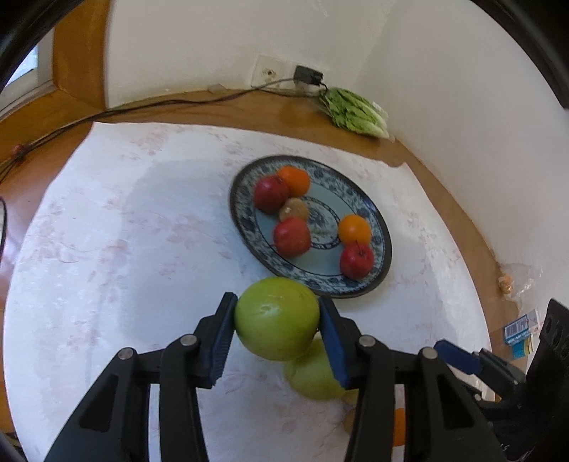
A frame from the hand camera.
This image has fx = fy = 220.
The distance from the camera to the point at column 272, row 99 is 419 mm.
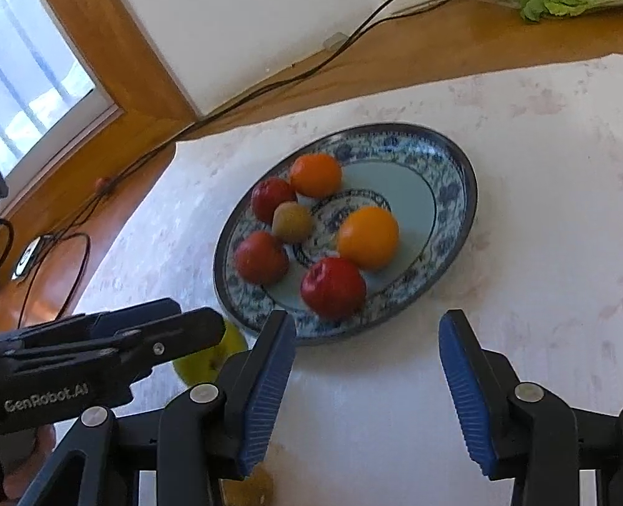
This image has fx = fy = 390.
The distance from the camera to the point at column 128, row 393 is 123 mm.
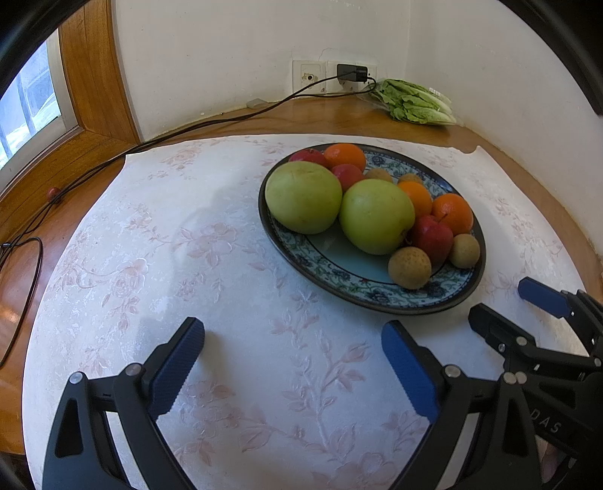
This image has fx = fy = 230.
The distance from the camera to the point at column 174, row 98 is 304 mm.
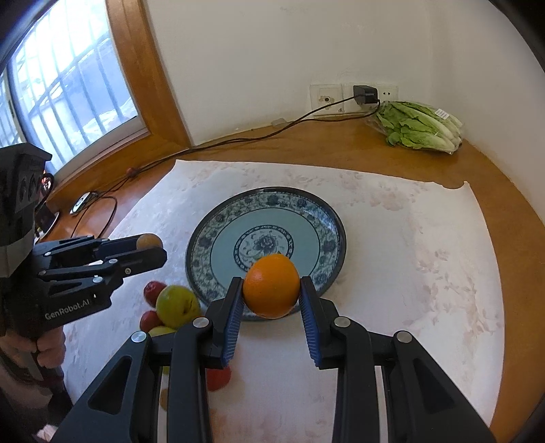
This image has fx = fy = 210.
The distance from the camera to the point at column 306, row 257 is 215 mm.
